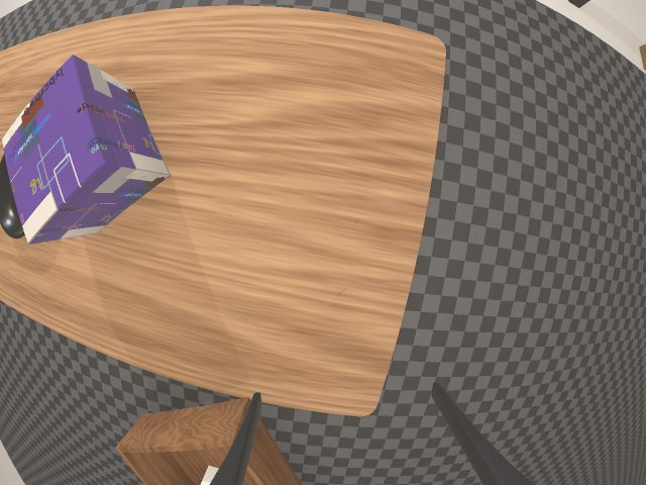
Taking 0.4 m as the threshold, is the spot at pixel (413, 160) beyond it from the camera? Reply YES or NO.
NO.
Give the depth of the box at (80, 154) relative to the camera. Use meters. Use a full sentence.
The box at (80, 154) appears at a camera distance of 0.096 m.
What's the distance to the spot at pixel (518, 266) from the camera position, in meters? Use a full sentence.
The distance between the lens and the spot at pixel (518, 266) is 0.165 m.
